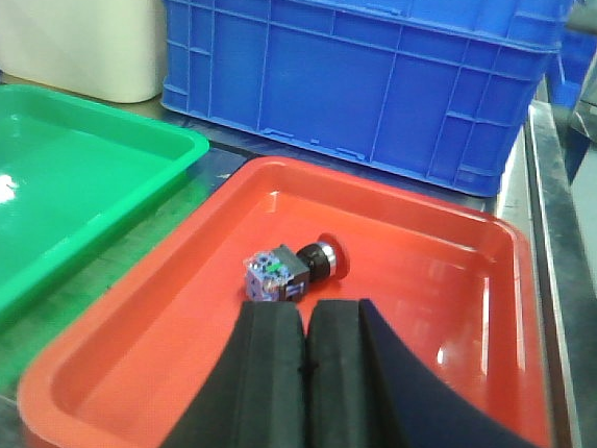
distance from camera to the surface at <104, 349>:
29.7 centimetres
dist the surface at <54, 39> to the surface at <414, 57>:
41.2 centimetres
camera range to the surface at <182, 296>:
35.9 centimetres
